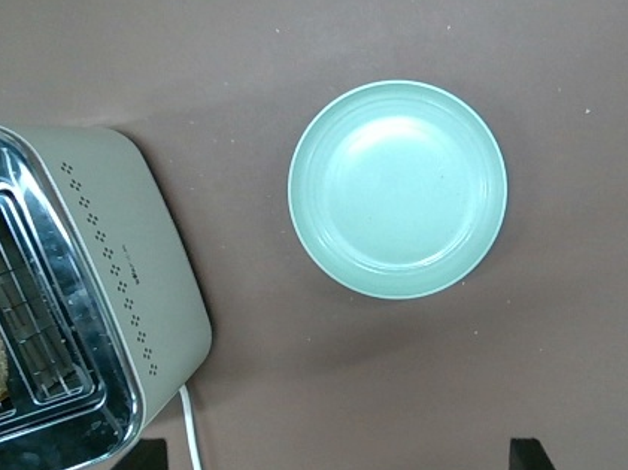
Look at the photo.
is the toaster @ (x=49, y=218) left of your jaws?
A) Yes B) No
A
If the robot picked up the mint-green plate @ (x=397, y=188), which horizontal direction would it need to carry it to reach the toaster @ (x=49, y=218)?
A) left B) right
A
